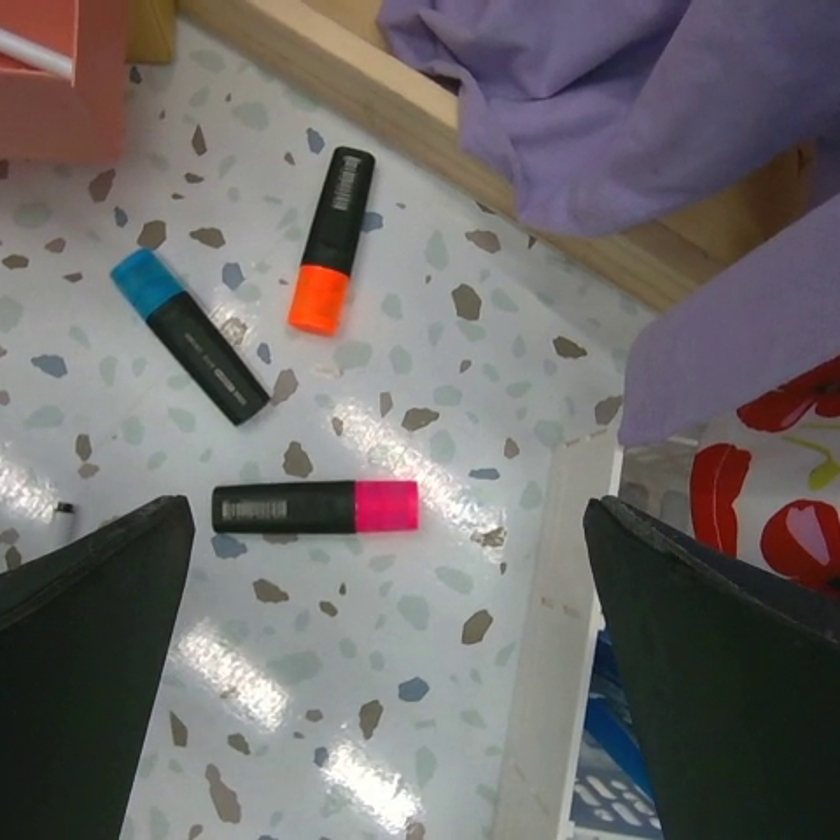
Input: Which side of the blue cap seen at (142, 279), right or left from the camera's view, is nearer to the orange highlighter seen at (336, 223) for a hand to reach in?
Output: right
Input: Should I tell a person facing the camera to turn to their right from the pink highlighter seen at (301, 506) to find the blue cap seen at (142, 279)?
Output: yes
Input: If the arm jogs its gripper a bit to the right in the camera image, does that move it away from or toward the pink highlighter seen at (301, 506)?
Output: away from
